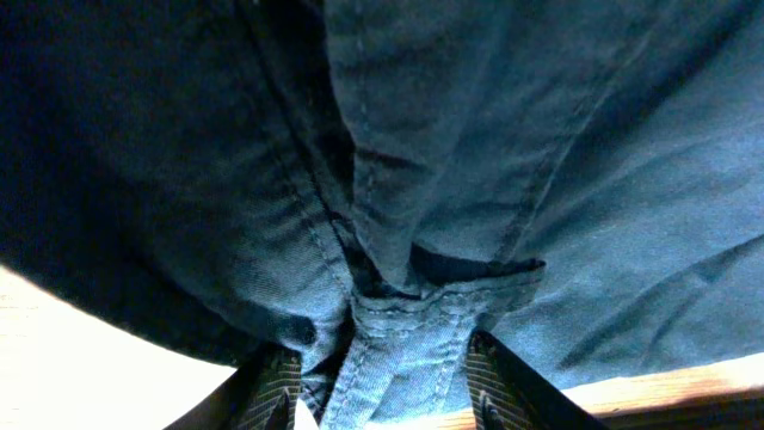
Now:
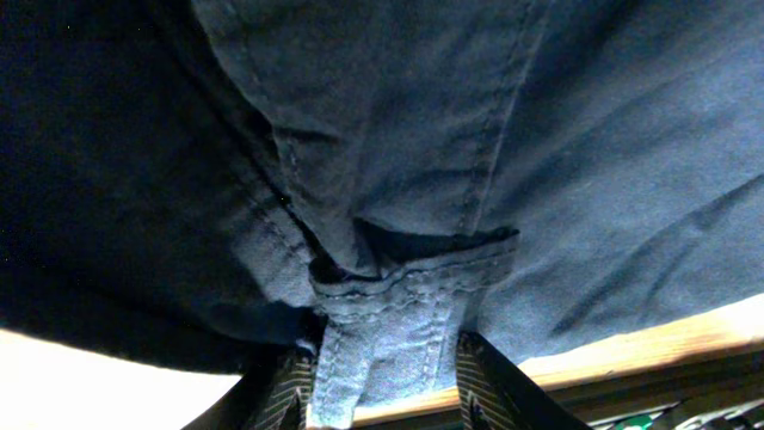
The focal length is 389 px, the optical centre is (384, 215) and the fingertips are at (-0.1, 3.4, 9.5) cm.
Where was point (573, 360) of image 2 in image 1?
[578, 396]
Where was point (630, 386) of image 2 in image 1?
[635, 424]
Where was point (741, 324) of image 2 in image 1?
[743, 375]
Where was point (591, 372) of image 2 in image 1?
[598, 408]
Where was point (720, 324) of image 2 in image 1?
[722, 373]
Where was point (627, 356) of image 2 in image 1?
[633, 395]
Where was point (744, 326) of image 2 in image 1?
[745, 376]
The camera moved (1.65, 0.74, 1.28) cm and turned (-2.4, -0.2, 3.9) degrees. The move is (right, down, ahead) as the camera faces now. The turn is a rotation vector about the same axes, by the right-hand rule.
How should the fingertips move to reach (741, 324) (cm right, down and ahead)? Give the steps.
Match in image 1: (743, 375)
Lens distortion: small
With the camera's turn undone = (743, 375) rotated by (2.4, 0.2, -3.9) degrees = (750, 332)
Shift in x = 750 - 741 = 9 px, too small to triangulate
Depth ≈ 21.8 cm
Right of the camera ≈ 20.3 cm
Down from the camera ≈ 6.2 cm
Offset = (right, down, depth) - fingertips = (20.3, 6.2, 21.8) - (-0.1, 3.4, 9.5) = (20.4, 2.8, 12.3) cm
Between the fingers? no
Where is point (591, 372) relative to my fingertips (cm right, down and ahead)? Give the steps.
Match in image 1: (598, 408)
Lens distortion: small
With the camera's turn undone = (598, 408) rotated by (2.4, 0.2, -3.9) degrees = (608, 374)
Shift in x = 608 - 591 = 17 px
Pixels from centre = 608 - 384 = 224 px
Depth = (focal length × move right - pixels from centre × move ahead) / shift = (389 × 1.65 - 224 × 1.28) / 17 = (641.85 - 286.72) / 17 = 355.13 / 17 = 20.9 cm
Right of the camera ≈ 11.3 cm
Down from the camera ≈ 8.5 cm
Offset = (right, down, depth) - fingertips = (11.3, 8.5, 20.9) - (-0.1, 3.4, 9.5) = (11.4, 5.1, 11.4) cm
Between the fingers? no
